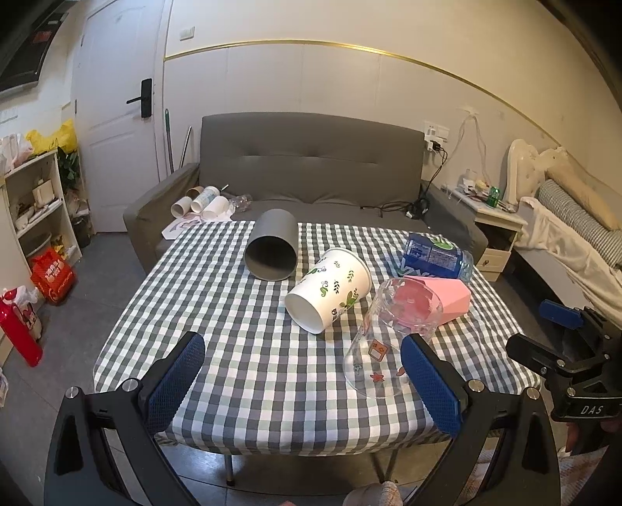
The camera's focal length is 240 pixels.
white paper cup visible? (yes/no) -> yes
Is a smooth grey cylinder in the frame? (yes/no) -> yes
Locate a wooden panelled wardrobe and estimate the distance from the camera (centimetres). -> not in this picture
